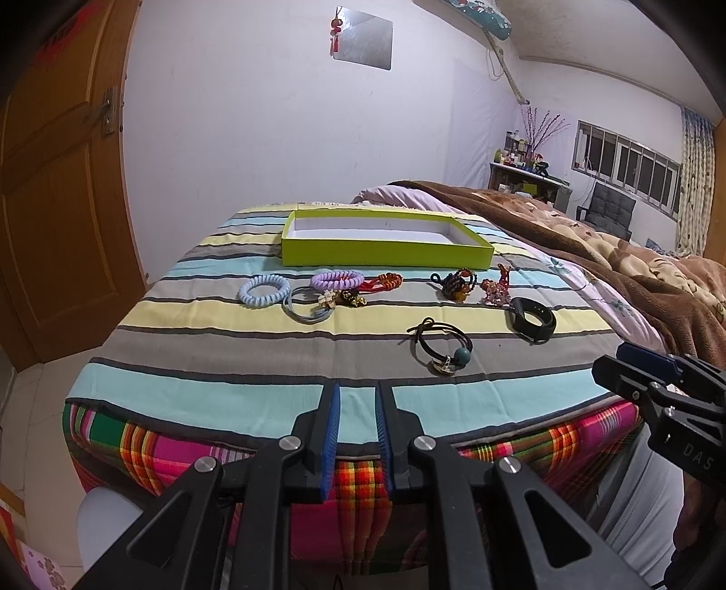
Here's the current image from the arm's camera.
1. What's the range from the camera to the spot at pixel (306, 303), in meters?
~0.262 m
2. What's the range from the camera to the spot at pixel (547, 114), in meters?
~1.710 m
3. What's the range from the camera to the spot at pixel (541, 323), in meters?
~0.262 m
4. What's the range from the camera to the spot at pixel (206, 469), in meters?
~0.061 m
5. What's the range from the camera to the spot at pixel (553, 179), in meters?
~1.839 m
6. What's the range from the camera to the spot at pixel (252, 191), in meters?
~1.223 m
